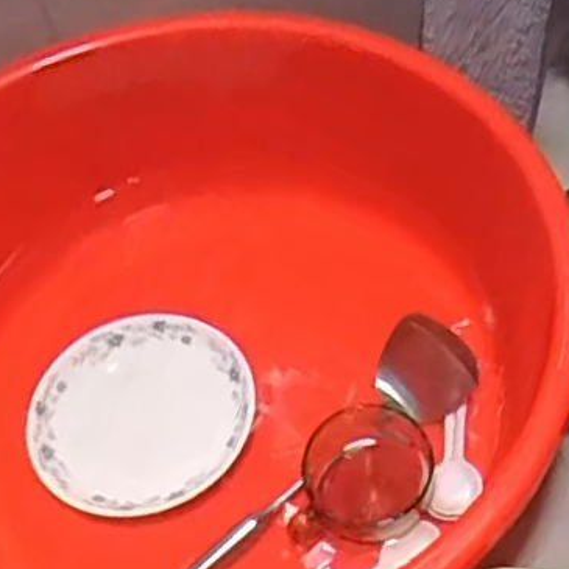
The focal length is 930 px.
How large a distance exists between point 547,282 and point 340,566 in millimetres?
291

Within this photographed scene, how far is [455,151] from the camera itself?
81.8 cm

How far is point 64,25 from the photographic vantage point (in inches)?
36.19

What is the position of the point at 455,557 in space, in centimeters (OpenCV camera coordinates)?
(10.6, 17.0, 56.0)

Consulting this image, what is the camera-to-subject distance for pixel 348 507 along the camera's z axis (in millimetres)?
803

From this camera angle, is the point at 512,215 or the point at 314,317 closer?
the point at 512,215

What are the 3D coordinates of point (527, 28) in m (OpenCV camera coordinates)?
(0.209, -0.219, 0.794)

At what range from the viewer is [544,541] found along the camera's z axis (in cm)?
75.2

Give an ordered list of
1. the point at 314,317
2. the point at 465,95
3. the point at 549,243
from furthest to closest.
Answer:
the point at 314,317 → the point at 465,95 → the point at 549,243

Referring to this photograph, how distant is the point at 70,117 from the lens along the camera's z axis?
0.924 m

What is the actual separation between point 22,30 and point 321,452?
1.556ft

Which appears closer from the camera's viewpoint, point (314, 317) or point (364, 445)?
point (364, 445)

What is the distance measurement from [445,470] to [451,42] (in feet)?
1.248

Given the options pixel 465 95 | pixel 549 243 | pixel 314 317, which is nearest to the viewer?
pixel 549 243

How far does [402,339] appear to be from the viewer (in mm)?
846

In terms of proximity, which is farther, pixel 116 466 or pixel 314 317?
pixel 314 317

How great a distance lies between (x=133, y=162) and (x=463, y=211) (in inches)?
13.14

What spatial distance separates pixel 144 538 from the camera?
793 mm

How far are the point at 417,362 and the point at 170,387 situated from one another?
0.758 ft

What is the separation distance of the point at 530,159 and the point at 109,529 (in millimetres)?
472

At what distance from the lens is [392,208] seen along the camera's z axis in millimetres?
901

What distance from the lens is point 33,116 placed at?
0.924 metres

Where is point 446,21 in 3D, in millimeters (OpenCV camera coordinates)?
(144, -232, 825)
